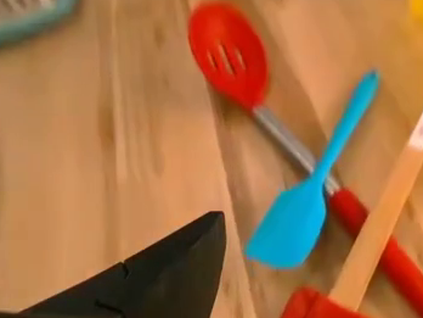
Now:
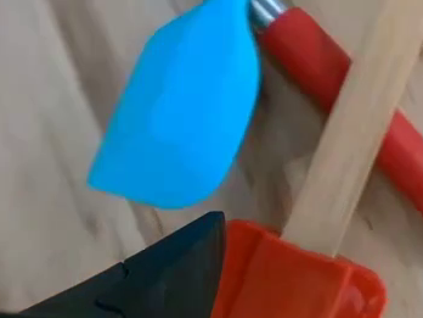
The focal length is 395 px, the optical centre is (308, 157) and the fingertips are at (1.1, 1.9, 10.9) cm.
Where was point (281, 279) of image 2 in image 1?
out of view
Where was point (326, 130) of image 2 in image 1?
[355, 243]
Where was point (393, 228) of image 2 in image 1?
[391, 309]
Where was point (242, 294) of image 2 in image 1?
out of view
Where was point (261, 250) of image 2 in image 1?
[317, 304]
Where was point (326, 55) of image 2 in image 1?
[358, 210]
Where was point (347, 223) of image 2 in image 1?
[363, 293]
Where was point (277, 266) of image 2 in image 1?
[324, 313]
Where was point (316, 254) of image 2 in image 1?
[345, 307]
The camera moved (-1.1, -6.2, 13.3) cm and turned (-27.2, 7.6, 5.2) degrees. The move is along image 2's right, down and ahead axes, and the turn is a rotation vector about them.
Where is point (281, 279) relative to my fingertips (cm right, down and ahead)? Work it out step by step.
In image 1: out of view, so can't triangulate
Depth ≈ 12.8 cm
Right of the camera = (x - centre x) · depth / focal length = (281 - 308) · 12.8 / 395 = -0.9 cm
Down from the camera = (y - centre y) · depth / focal length = (279 - 157) · 12.8 / 395 = 4.0 cm
Offset = (right, down, depth) - fingertips = (-0.9, 4.0, 12.8) - (1.1, 1.9, 10.9) = (-2.0, 2.1, 1.9) cm
Between the fingers? no
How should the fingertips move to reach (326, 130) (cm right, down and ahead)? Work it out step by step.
In image 1: (355, 243)
Lens distortion: small
Without the rotation = (355, 243) rotated by (27.2, -7.6, -5.2) degrees = (301, 50)
Parallax in y = 50 - 130 = -80 px
Pixels from centre = 50 - 157 = -107 px
Depth = (focal length · move down - pixels from centre · move ahead) / parallax = (395 · (-6.2) - (-107) · 13.3) / (-80) = (-2449 - (-1423.1)) / (-80) = -1025.9 / (-80) = 12.8 cm
Right of the camera = (x - centre x) · depth / focal length = (326 - 308) · 12.8 / 395 = 0.6 cm
Down from the camera = (y - centre y) · depth / focal length = (130 - 157) · 12.8 / 395 = -0.9 cm
Offset = (right, down, depth) - fingertips = (0.6, -0.9, 12.8) - (1.1, 1.9, 10.9) = (-0.5, -2.8, 1.9) cm
Between the fingers? no
